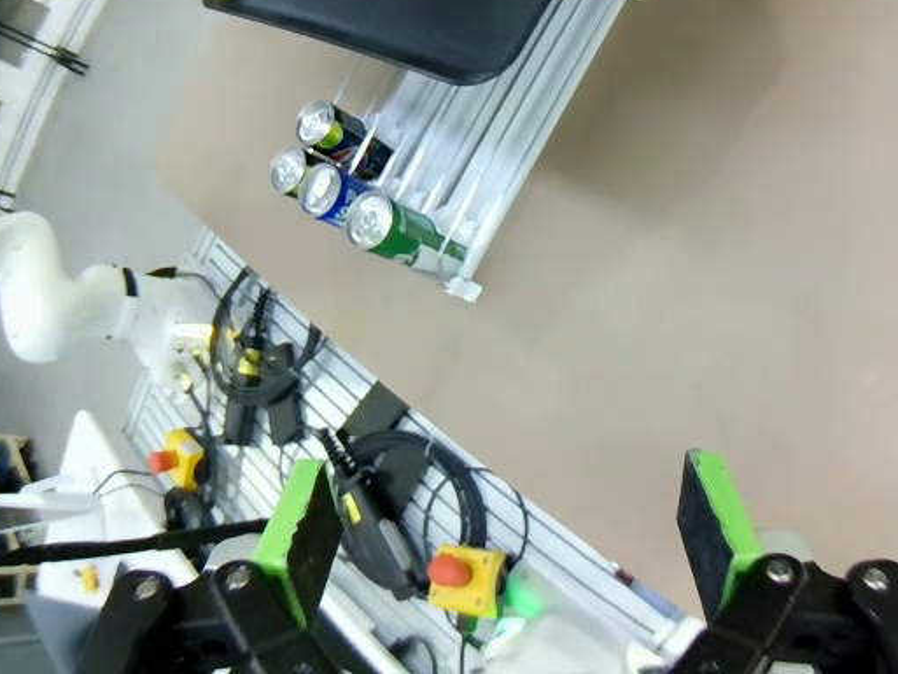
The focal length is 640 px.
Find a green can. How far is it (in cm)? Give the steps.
Location: (401, 235)
Opposite edges: (393, 259), (417, 212)
Apparent size = √((417 - 393)² + (259 - 212)²) = 53 px
Actual size ≈ 4.6 cm
Depth = focal length · actual size / apparent size = 640 · 4.6 / 53 = 55.5 cm
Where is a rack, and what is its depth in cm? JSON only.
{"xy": [468, 144], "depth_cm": 67.0}
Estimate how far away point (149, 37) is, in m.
2.864
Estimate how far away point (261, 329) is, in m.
0.957
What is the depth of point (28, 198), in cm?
330.0
